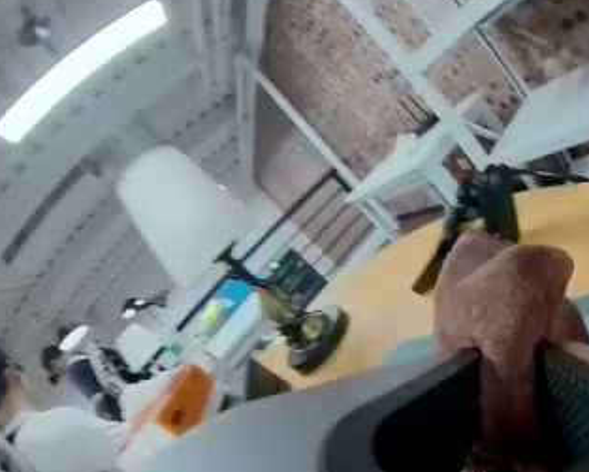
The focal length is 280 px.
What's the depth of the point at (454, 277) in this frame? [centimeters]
12.2 centimeters
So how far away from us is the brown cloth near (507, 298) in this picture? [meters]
0.096 meters
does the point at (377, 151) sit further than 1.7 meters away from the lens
yes
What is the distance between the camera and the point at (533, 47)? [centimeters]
75.7 centimeters
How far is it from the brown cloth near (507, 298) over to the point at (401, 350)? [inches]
7.8 inches
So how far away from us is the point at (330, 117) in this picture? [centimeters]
253.6 centimeters
